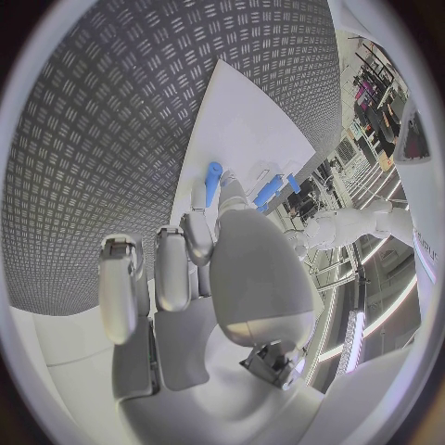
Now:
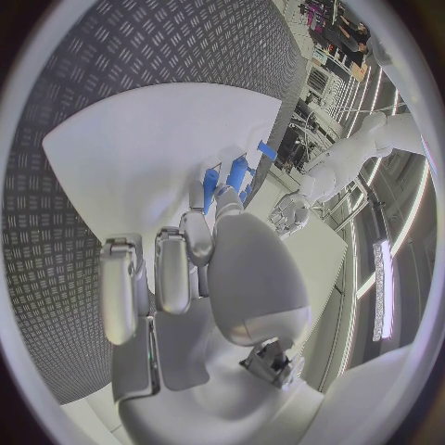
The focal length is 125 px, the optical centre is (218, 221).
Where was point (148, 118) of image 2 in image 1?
[264, 111]
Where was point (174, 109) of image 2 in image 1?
[273, 117]
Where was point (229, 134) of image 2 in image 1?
[281, 154]
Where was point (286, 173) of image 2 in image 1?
[290, 219]
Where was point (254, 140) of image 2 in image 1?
[289, 169]
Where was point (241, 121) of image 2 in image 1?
[289, 150]
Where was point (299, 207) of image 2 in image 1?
[300, 244]
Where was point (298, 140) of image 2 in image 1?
[310, 194]
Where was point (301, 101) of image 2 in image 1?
[327, 162]
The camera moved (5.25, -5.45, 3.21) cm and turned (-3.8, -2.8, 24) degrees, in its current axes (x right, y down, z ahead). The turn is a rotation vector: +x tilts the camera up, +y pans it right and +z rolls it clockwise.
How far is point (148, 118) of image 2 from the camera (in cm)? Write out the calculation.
In image 1: (264, 111)
Lens distortion: too large to triangulate
Depth by eye: about 6.0 cm
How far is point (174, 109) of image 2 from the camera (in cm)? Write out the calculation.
In image 1: (273, 117)
Lens distortion: too large to triangulate
Depth by eye: about 7.1 cm
